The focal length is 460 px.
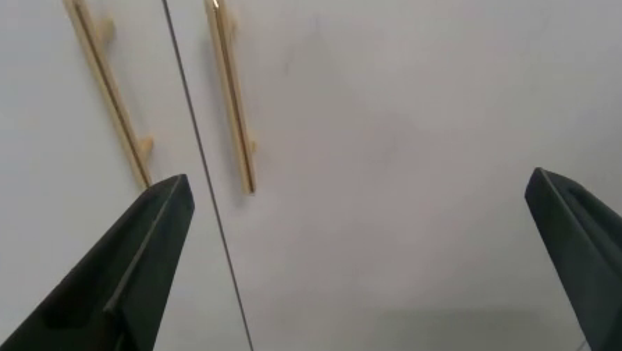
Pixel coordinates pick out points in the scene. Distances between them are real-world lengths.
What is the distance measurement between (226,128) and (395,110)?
0.111 metres

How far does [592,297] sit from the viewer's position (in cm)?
9.3

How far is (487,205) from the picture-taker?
340mm

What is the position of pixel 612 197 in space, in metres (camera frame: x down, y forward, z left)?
(0.016, 0.327, -0.226)

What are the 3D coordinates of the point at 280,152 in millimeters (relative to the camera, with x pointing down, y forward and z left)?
(-16, 315, 21)

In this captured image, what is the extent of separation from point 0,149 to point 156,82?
135 mm

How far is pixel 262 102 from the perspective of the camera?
0.287 metres

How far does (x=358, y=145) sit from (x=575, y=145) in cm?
14.7

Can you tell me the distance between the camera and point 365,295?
429mm

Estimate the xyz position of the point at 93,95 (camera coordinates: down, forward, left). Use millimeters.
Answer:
(-49, 288, 135)

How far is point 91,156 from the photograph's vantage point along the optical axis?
0.323 meters

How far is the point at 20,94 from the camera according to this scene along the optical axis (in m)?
0.290

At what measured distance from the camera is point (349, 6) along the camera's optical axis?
24.4 centimetres

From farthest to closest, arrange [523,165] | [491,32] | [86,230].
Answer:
[86,230]
[523,165]
[491,32]

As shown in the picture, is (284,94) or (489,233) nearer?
(284,94)

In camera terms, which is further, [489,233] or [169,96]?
[489,233]

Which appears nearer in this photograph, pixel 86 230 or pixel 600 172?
pixel 600 172

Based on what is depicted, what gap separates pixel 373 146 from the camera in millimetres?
307

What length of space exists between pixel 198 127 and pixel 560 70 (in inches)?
8.89

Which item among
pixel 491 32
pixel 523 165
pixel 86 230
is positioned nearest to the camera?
pixel 491 32

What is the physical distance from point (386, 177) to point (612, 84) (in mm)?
151

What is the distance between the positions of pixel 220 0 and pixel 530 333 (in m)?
0.446

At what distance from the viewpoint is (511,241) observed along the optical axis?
36.6 centimetres
